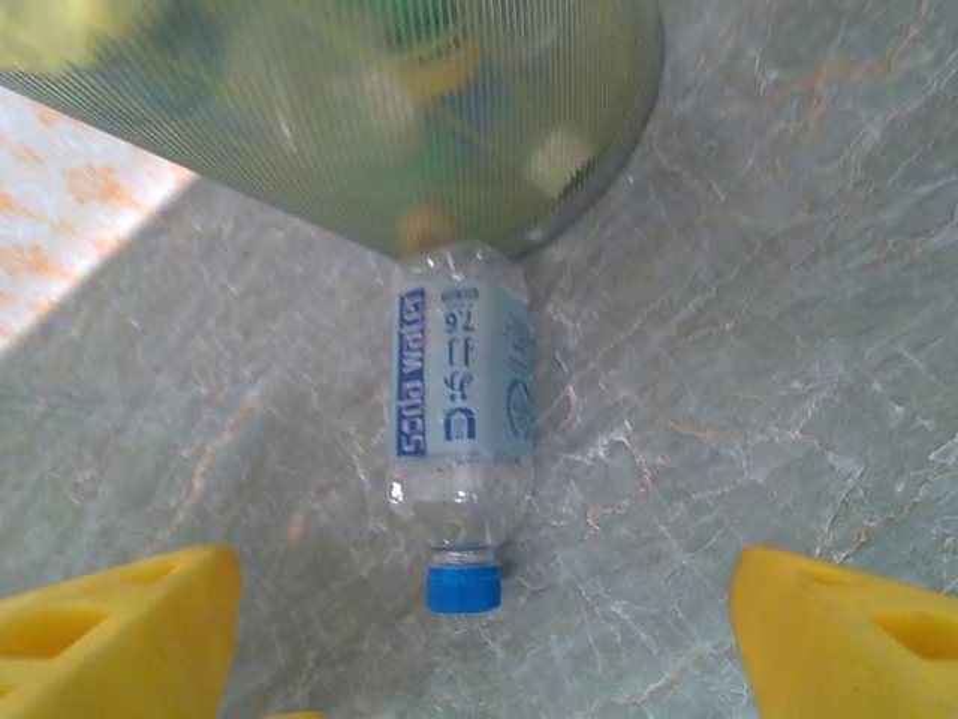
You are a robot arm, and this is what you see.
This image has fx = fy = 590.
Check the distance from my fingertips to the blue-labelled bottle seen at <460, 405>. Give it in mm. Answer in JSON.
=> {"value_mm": 153}
